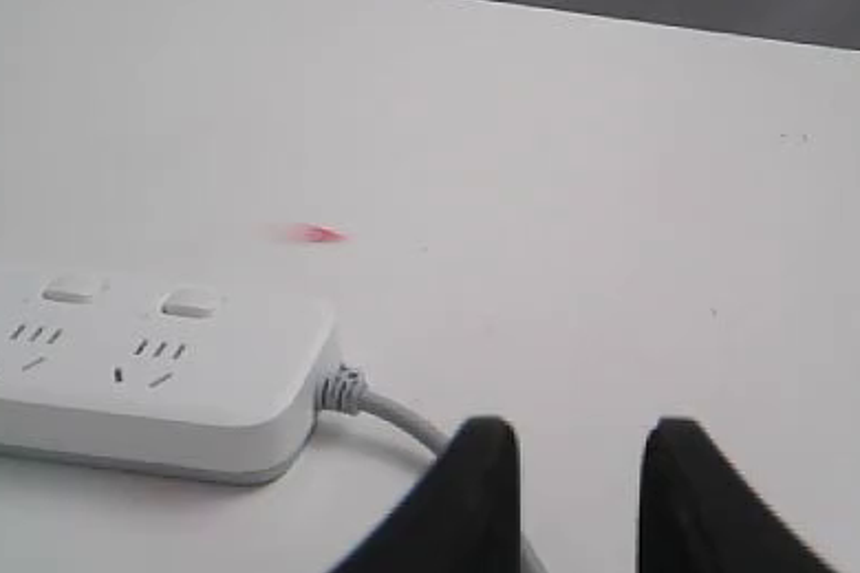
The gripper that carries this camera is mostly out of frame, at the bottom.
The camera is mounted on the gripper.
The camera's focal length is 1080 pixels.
The lateral move that lines the hand up with the power strip at (x=151, y=375) is 132 millimetres left.
Ignoring sideways offset, the power strip at (x=151, y=375) is ahead of the fingertips along the gripper's axis by 214 millimetres.
